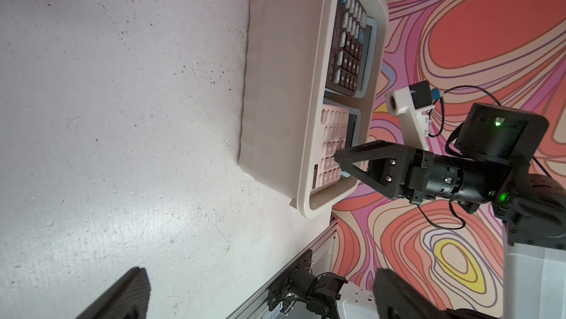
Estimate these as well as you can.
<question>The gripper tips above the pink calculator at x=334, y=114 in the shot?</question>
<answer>no</answer>
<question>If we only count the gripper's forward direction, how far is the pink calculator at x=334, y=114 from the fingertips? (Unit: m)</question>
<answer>0.244 meters</answer>
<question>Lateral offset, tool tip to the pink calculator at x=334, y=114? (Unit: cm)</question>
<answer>8.9 centimeters right</answer>
